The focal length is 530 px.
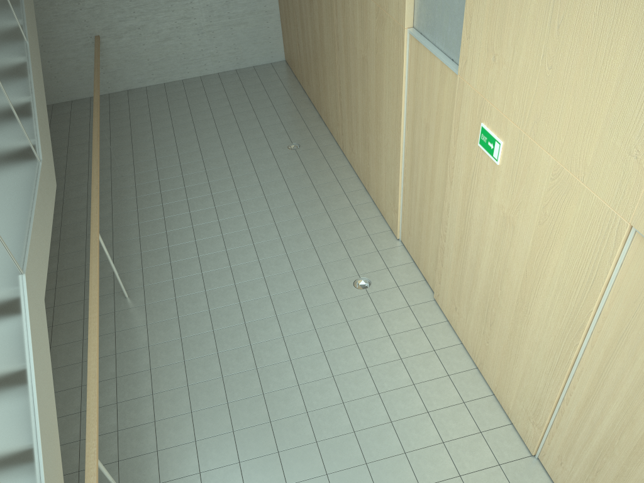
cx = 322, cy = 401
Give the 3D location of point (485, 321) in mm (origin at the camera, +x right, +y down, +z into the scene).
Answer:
(1327, -651, 4328)

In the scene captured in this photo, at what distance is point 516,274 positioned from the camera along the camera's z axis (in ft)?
12.1

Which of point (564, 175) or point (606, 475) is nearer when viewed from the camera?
point (564, 175)

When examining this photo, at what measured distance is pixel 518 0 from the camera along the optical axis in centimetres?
292

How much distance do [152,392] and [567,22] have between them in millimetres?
3966

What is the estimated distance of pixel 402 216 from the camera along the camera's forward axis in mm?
5725

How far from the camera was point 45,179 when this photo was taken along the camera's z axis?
4.28m

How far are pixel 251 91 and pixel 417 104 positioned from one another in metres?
5.39

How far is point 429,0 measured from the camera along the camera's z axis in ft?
13.3

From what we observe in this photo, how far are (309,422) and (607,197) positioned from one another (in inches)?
106

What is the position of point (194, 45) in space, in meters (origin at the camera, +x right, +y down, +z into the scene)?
(-2.18, -6.09, 9.14)

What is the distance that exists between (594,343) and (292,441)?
7.69 ft

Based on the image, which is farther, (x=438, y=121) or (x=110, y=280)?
(x=110, y=280)

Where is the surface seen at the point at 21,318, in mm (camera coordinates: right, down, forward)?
(-1785, -493, 3176)

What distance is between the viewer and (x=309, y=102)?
8.47m

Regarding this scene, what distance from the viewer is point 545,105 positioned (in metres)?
2.93

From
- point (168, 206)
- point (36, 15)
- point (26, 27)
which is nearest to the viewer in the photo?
point (26, 27)

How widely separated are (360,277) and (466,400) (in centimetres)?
191

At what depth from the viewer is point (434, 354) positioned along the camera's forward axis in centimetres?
488

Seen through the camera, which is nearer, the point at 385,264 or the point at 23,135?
the point at 23,135

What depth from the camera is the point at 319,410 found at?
4.58 meters

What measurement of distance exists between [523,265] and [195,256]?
386 cm

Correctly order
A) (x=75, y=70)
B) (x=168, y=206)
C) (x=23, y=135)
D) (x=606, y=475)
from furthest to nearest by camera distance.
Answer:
(x=75, y=70)
(x=168, y=206)
(x=23, y=135)
(x=606, y=475)
